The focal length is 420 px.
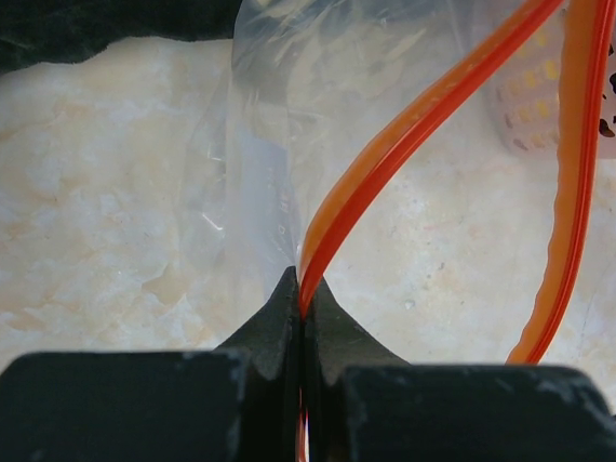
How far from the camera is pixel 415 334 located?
367 millimetres

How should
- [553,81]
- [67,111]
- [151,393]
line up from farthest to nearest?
[67,111] > [553,81] > [151,393]

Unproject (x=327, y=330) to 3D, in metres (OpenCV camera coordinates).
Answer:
(0.004, 0.022, 0.092)

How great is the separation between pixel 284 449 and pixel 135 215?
0.301 m

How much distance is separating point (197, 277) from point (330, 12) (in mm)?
232

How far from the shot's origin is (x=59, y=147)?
32.1cm

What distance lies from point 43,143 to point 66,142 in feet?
0.055

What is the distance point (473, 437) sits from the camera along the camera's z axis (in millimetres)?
30

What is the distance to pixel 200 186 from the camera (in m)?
0.337

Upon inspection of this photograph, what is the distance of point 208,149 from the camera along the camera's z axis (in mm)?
336

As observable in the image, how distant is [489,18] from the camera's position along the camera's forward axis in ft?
1.061

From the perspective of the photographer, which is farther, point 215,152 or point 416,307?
point 416,307

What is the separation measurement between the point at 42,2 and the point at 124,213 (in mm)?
153

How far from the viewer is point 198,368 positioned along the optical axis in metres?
0.034

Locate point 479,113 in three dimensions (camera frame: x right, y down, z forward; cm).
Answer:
(14.7, -10.1, 36.1)

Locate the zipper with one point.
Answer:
(415, 128)

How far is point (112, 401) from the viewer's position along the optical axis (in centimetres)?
3.2

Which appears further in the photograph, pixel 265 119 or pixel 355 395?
pixel 265 119
